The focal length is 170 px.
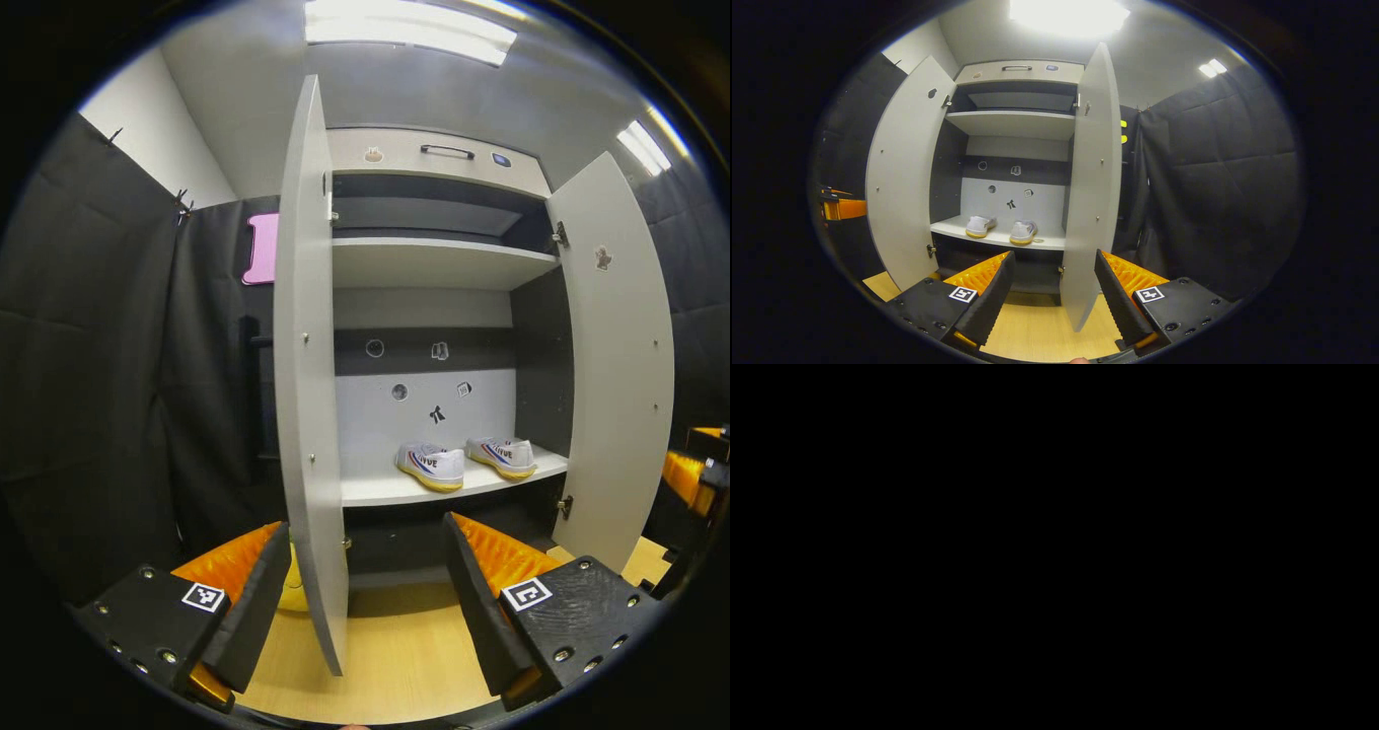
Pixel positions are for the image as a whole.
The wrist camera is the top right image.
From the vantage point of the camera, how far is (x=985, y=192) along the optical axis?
69.1cm

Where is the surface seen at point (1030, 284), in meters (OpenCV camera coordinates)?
(-0.092, 0.379, 0.448)

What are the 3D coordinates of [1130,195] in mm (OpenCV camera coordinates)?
(520, 81, 1063)

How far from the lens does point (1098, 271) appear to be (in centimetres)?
12.8

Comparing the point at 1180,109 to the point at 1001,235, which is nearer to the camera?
the point at 1001,235

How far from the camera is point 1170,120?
0.769m

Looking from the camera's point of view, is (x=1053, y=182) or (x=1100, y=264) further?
(x=1053, y=182)

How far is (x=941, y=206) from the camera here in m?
0.498

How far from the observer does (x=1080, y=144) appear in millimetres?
394

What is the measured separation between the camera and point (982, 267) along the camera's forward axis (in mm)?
105

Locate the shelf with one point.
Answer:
(954, 228)

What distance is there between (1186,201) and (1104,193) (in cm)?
75.8

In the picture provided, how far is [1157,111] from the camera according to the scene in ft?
2.924

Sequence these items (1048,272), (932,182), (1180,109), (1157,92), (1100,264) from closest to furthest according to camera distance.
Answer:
(1100,264)
(932,182)
(1048,272)
(1180,109)
(1157,92)

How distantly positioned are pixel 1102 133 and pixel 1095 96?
12.5cm

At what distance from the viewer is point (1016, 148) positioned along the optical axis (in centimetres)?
71.3

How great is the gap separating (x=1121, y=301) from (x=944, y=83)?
677 mm

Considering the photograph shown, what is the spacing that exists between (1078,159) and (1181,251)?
2.716ft
